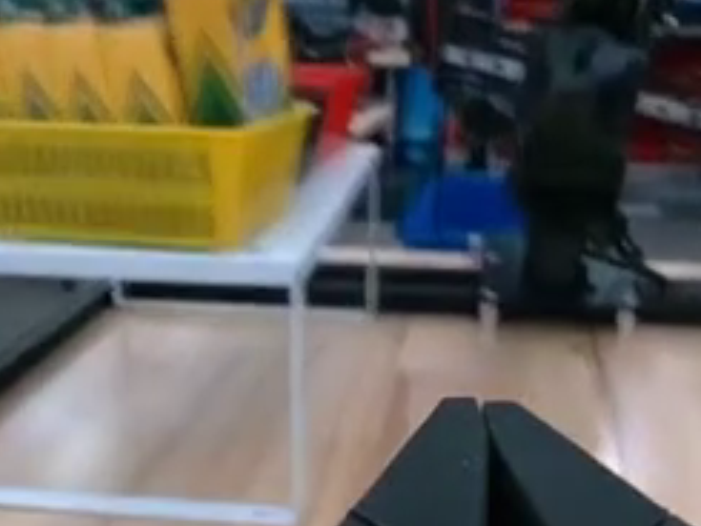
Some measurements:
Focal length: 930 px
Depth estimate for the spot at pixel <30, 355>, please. Somewhere near 64.7 centimeters.
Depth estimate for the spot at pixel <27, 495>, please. Somewhere near 48.3 centimeters.
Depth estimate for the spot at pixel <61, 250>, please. Somewhere near 43.6 centimeters.
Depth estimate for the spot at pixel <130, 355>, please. Somewhere near 67.0 centimeters.
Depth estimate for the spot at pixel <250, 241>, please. Somewhere near 44.9 centimeters.
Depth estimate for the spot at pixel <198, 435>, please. Somewhere near 55.0 centimeters.
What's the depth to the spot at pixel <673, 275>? It's about 76.5 centimeters away.
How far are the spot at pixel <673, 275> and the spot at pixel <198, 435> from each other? Approximately 43.0 centimeters.
